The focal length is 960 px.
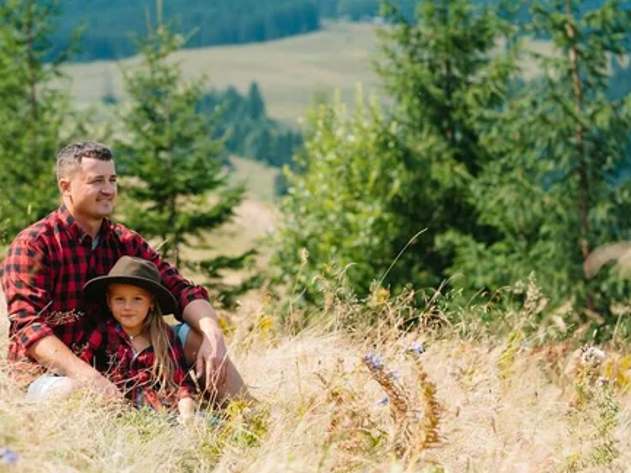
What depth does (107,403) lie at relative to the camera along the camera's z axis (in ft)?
13.6

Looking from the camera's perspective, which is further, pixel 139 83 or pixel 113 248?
pixel 139 83

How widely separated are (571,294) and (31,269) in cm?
968

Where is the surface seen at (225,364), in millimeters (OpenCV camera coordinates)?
(-432, 615, 4591)

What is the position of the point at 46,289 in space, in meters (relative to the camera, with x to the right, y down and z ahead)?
(-1.32, 0.26, 4.65)

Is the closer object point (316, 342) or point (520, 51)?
point (316, 342)

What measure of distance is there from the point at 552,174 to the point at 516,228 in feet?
3.20

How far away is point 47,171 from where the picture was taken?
1529cm

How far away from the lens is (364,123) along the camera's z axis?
16.7 m

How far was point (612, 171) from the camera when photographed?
13.6 m

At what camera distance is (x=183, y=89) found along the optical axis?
14.7 metres

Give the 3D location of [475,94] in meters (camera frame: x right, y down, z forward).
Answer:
(2.50, -2.23, 15.14)

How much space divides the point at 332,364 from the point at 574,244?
8978mm

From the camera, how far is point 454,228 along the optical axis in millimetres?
15491

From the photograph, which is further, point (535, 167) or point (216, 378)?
point (535, 167)

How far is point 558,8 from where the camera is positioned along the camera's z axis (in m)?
13.6

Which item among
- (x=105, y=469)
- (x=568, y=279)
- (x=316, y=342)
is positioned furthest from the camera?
(x=568, y=279)

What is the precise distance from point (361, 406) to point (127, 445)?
3.61ft

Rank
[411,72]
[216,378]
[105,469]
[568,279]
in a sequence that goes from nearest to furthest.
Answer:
[105,469] → [216,378] → [568,279] → [411,72]

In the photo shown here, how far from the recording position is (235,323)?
6.88 metres

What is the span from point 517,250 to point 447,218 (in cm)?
210

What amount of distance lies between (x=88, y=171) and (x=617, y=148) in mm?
10071

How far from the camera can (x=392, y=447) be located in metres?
3.96
